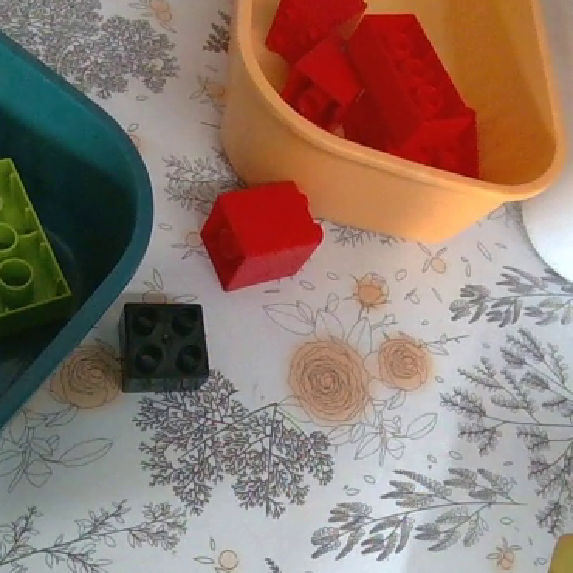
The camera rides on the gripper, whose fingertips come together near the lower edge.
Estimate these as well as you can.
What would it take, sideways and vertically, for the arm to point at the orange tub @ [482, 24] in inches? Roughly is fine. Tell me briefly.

Shift it 6 in right and 4 in up.

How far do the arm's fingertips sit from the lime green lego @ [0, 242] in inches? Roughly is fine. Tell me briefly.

Estimated at 7 in.

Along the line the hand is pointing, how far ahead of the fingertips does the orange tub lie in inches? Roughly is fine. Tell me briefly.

Looks like 13 in.

